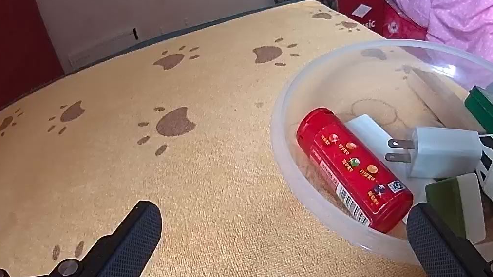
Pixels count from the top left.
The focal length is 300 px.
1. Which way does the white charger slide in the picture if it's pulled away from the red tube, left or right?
Right
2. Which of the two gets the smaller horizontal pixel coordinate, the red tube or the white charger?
The red tube
